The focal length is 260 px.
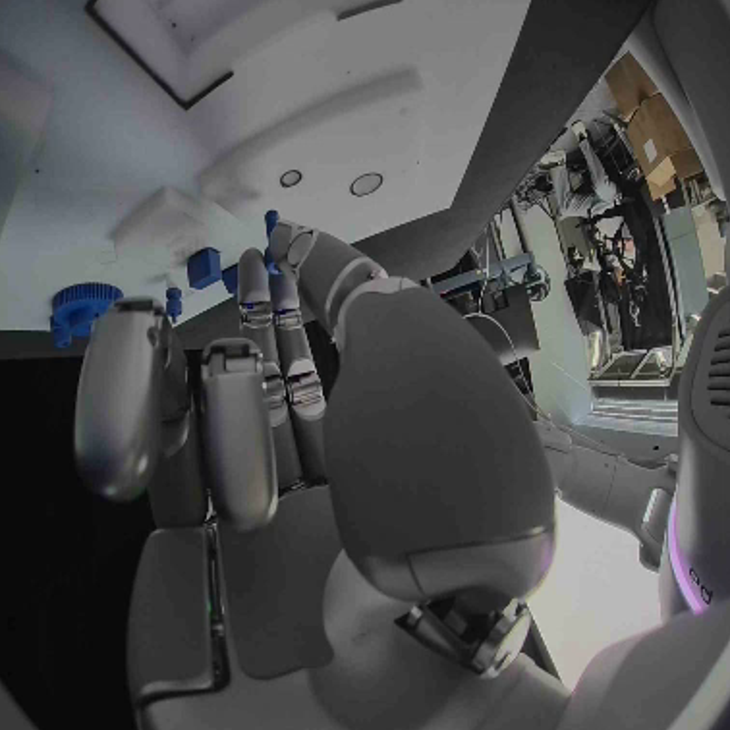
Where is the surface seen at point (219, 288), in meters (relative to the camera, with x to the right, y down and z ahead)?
(-0.148, -0.060, 0.234)

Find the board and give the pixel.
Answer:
(240, 122)

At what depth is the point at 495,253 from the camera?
1646 millimetres

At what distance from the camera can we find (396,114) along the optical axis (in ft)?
0.320

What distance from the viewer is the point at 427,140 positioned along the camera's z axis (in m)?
0.129

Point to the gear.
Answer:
(84, 309)

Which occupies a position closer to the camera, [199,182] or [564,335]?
[199,182]

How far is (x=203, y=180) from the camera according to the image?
0.095 meters

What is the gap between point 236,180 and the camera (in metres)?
0.102

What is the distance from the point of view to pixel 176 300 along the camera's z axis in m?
0.168

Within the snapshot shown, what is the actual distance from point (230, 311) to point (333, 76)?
0.314 m

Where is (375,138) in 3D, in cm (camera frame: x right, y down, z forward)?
(0.7, -8.9, 10.9)

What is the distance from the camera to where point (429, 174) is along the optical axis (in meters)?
0.169

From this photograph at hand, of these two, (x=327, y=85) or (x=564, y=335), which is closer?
(x=327, y=85)

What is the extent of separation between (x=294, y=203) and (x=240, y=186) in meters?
0.039

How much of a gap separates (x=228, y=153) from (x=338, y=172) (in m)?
0.060

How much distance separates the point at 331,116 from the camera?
0.087 meters

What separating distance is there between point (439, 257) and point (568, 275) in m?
3.322

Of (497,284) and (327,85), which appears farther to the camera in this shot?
(497,284)
